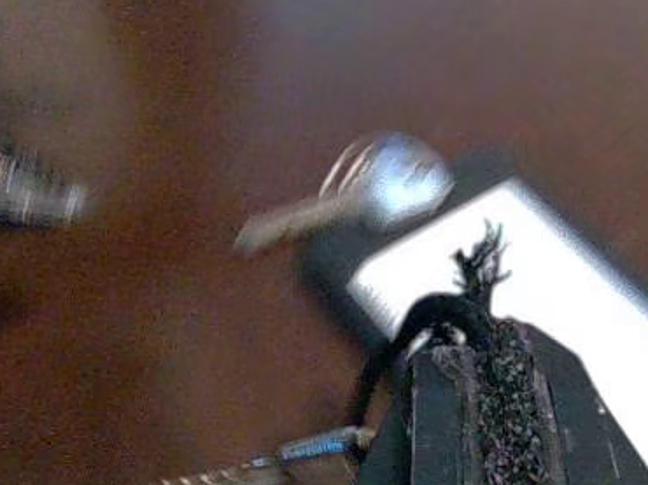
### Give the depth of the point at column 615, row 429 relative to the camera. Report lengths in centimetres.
7.7 centimetres.

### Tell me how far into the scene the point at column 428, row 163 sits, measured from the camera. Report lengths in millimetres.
190 millimetres.

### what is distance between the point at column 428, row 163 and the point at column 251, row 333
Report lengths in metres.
0.068 metres.

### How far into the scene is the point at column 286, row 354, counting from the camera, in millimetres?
154 millimetres.

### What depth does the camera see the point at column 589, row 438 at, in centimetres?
7.5 centimetres.

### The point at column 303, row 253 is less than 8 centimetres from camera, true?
No.

